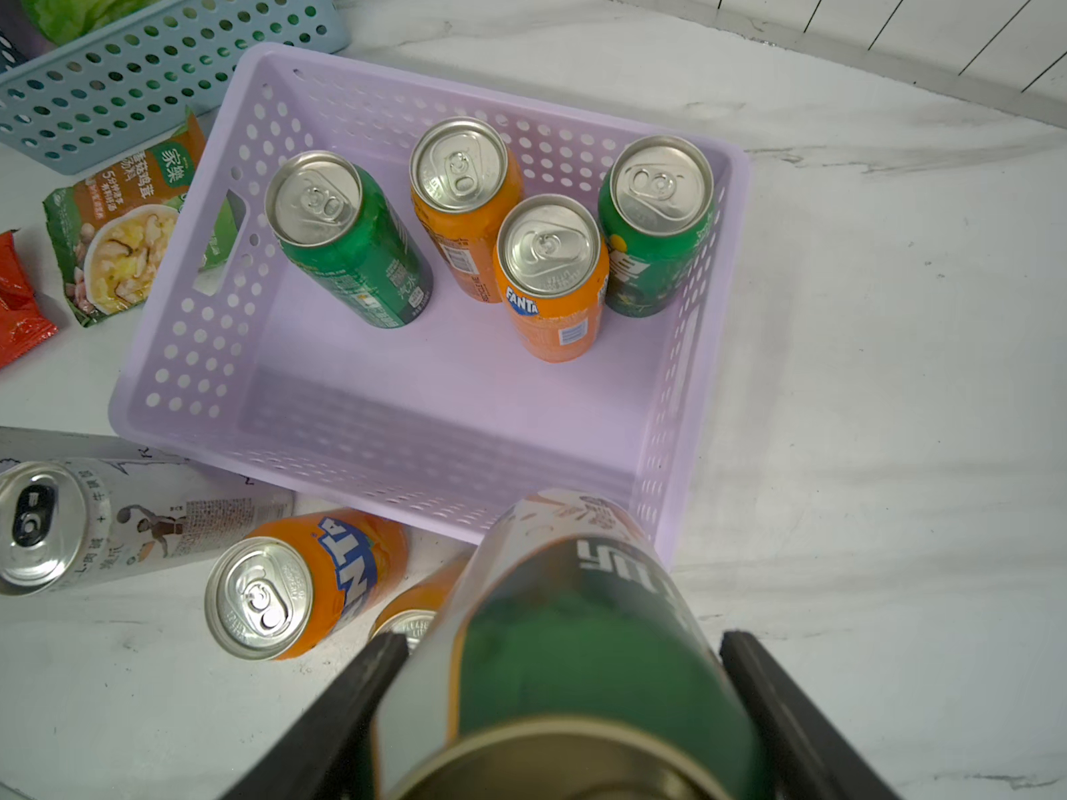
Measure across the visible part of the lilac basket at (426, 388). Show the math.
True size ≈ 34.5 cm
Edge pixels: (170, 247), (715, 367)
Size in the image = √((715 - 170)² + (367 - 247)²) = 558 px
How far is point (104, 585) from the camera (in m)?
0.334
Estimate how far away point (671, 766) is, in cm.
5.4
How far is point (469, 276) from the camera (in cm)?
30.3
